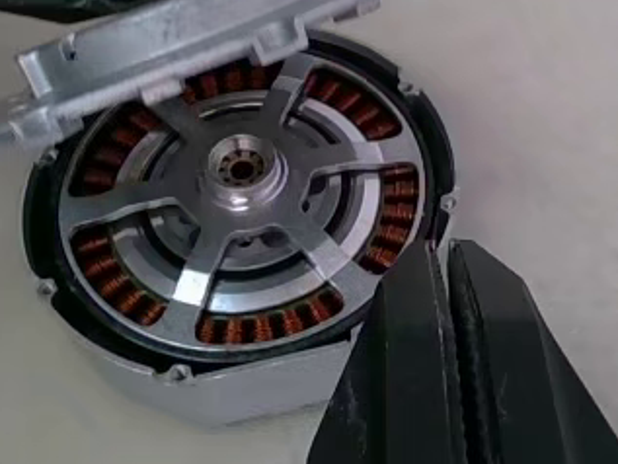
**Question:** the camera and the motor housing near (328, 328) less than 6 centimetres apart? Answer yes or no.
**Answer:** No.

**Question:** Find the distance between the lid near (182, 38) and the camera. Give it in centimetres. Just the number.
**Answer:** 11.9

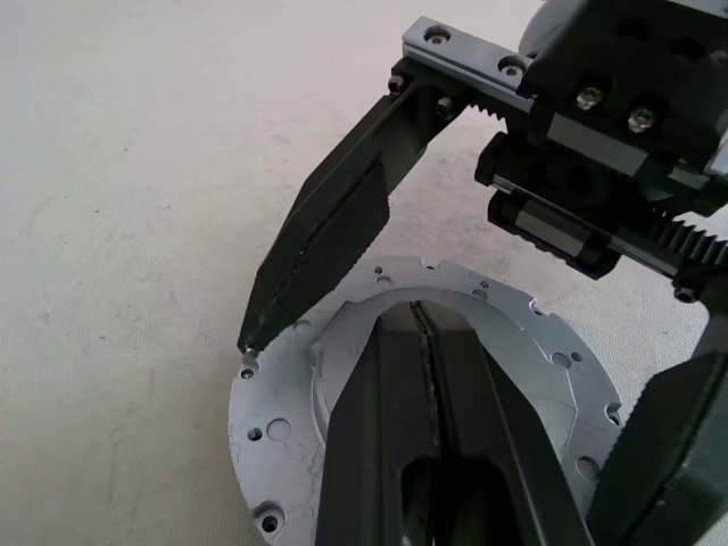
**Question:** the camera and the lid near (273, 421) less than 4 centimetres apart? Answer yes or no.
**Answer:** No.

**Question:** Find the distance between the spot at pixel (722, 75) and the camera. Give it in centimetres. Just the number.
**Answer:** 7.4

